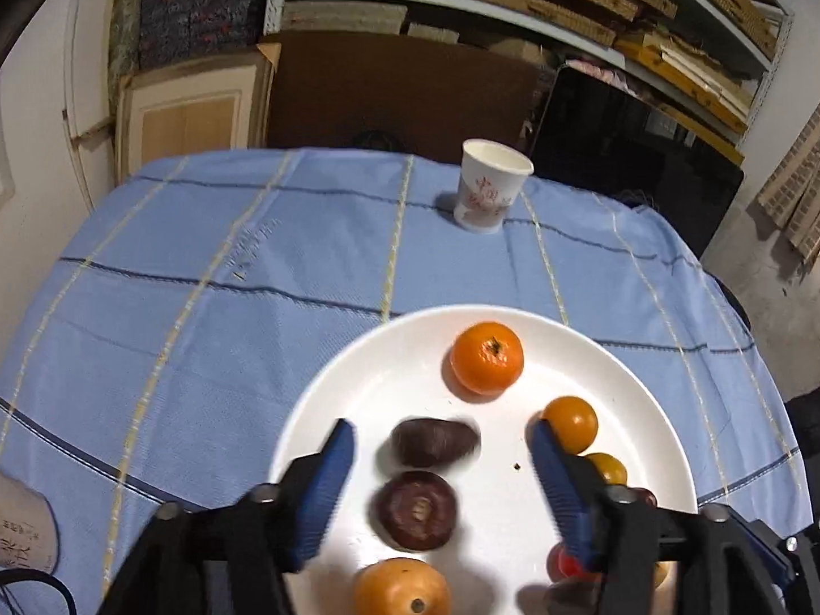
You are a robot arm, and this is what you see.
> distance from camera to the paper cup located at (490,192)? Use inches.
About 12.2 in
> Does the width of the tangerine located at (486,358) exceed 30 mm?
Yes
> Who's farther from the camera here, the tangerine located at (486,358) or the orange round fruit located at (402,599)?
The tangerine
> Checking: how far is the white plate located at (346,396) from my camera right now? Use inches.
About 6.9 in
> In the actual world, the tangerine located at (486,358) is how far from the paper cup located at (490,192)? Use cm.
About 18.9 cm
